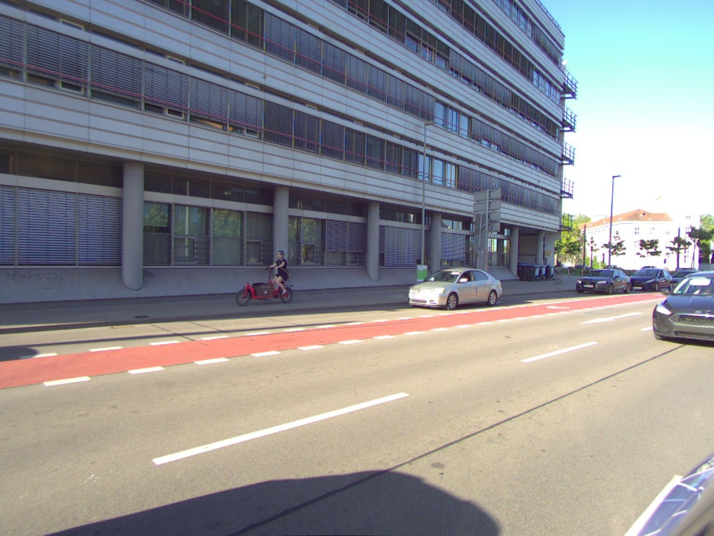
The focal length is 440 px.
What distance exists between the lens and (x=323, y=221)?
20.9m

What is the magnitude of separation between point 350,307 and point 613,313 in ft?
28.1

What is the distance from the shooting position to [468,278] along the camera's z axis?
1630 cm

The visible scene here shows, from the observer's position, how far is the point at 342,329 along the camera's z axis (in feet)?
34.4

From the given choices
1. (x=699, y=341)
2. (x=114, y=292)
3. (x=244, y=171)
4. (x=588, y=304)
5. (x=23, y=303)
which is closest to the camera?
(x=699, y=341)

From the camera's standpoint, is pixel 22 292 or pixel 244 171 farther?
pixel 244 171

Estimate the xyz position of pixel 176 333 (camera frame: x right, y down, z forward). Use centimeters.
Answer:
(-392, 137, 948)

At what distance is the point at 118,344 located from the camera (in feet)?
26.3

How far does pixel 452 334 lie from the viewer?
977 cm

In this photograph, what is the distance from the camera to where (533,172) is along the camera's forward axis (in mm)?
36370

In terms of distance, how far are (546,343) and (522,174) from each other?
28.6 meters

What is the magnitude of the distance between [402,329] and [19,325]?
27.9ft

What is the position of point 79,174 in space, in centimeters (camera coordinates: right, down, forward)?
(-856, -275, 1321)

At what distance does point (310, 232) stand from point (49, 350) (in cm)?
1388

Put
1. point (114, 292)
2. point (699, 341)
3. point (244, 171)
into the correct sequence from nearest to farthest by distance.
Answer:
point (699, 341), point (114, 292), point (244, 171)

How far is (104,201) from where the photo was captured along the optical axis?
44.5 feet

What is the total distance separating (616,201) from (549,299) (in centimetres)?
2222

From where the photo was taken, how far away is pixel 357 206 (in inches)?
888

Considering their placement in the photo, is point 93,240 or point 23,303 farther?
point 93,240

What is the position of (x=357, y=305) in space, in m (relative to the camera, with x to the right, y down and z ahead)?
(0.00, 1.32, 16.11)

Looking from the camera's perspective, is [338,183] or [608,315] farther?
[338,183]

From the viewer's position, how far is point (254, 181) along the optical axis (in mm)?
17312

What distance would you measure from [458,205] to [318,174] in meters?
11.8
